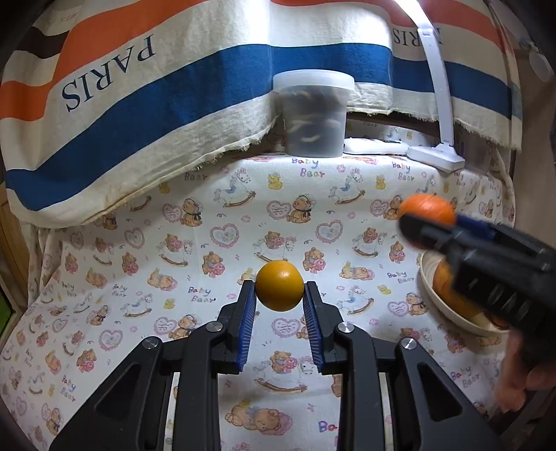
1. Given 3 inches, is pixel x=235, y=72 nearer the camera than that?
no
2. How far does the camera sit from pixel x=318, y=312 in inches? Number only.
3.4
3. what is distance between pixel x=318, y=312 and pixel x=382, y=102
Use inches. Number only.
11.7
